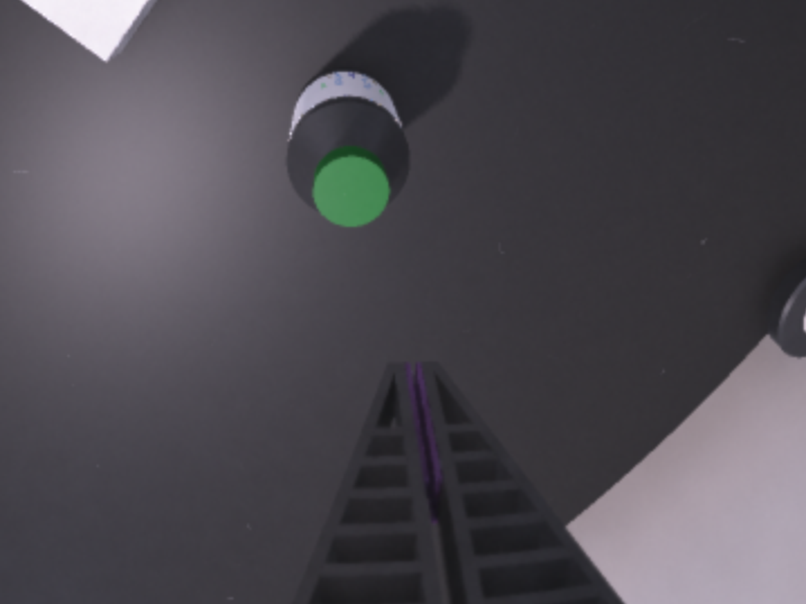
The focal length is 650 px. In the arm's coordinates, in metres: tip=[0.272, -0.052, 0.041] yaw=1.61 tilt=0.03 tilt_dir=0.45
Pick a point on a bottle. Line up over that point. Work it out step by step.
Bottle: at (346, 147)
Going straight down, the gripper lands at: (378, 200)
Error right in the picture ≈ -0.011 m
Error up in the picture ≈ 0.018 m
Picture right, in the arm's axes = (cos(yaw), sin(yaw)) = (cos(1.61), sin(1.61)) = (-0.039, 0.999)
Picture up, in the arm's axes = (-sin(yaw), cos(yaw)) = (-0.999, -0.039)
Move = error right * picture right + error up * picture up = -0.011 * (-0.039, 0.999) + 0.018 * (-0.999, -0.039) = (-0.018, -0.012) m
Goal = tip + move = (0.272, -0.052) + (-0.018, -0.012) = (0.254, -0.064) m
Distance to move = sqrt((-0.018)^2 + (-0.012)^2) = 0.022 m
Lined up before moving (within 0.02 m)? 0.022 >= 0.02, so no
